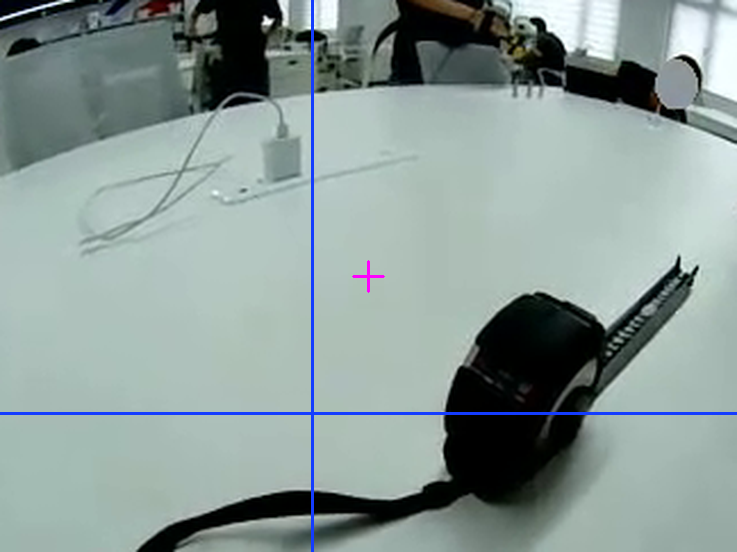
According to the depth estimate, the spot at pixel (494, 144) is 30.8 inches from the camera.
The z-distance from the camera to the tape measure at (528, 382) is 6.7 inches.
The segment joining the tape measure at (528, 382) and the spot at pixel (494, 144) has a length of 27.0 inches.
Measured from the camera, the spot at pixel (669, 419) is 9.6 inches away.
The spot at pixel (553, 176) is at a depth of 25.6 inches.
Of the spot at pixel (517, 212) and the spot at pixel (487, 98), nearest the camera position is the spot at pixel (517, 212).
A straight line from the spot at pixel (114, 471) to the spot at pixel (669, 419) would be 12.7 inches long.
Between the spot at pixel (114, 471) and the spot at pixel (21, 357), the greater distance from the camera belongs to the spot at pixel (21, 357).
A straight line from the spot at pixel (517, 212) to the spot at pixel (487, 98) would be 35.1 inches long.
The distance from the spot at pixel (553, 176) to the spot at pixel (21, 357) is 26.2 inches.
